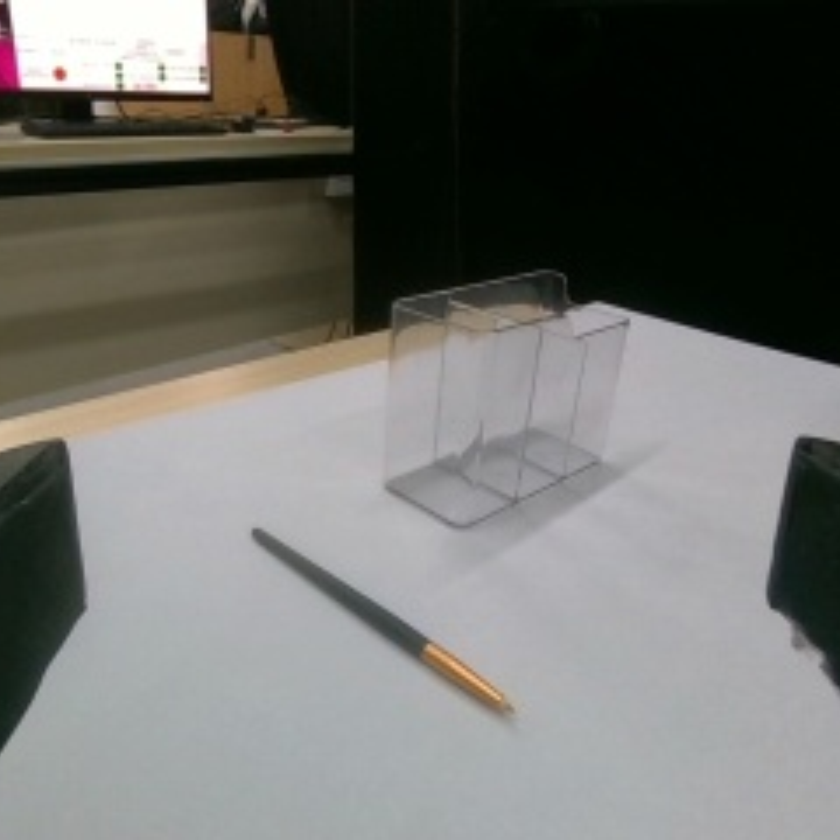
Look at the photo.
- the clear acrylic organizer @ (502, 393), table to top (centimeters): 9.8
